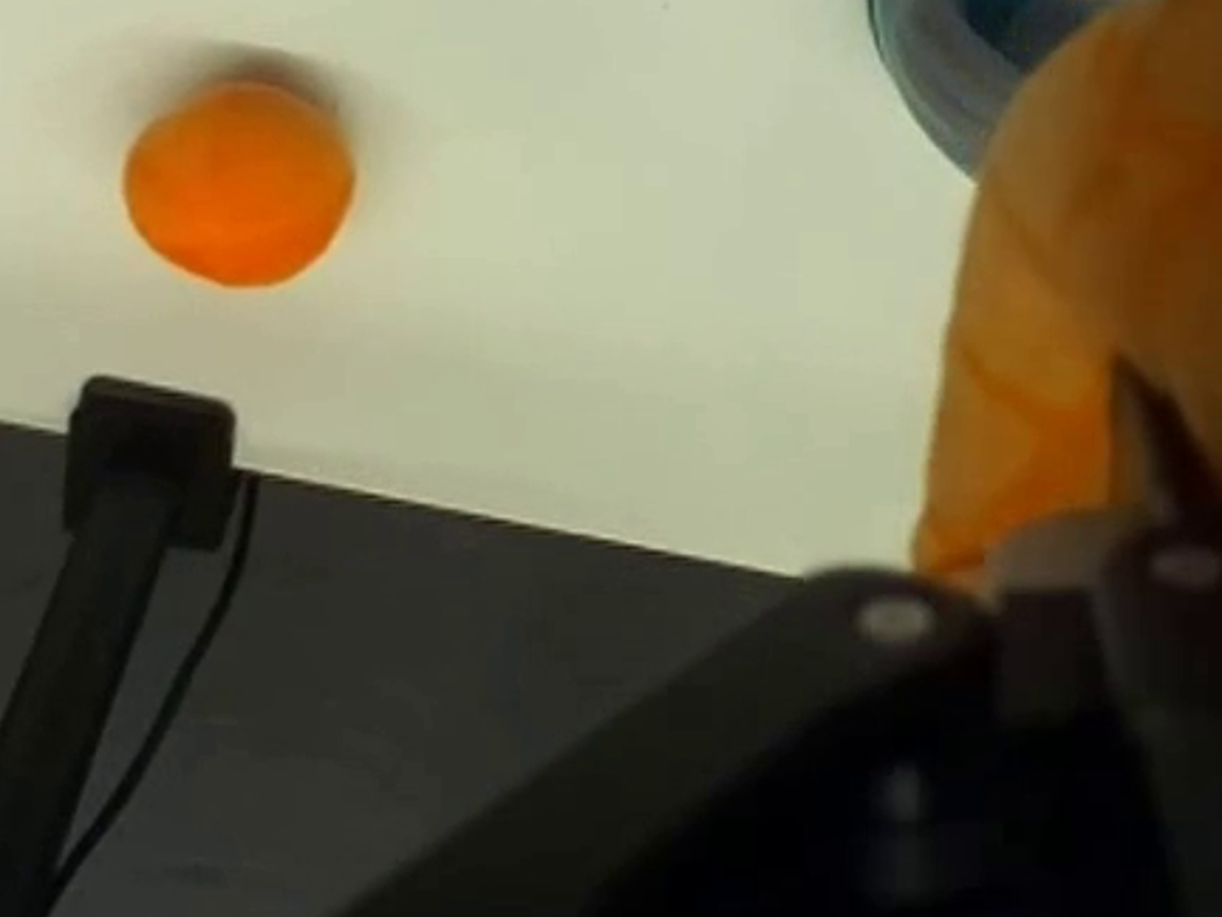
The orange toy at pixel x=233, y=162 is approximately 5.5 centimetres in width.
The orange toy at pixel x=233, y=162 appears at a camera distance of 54.5 centimetres.
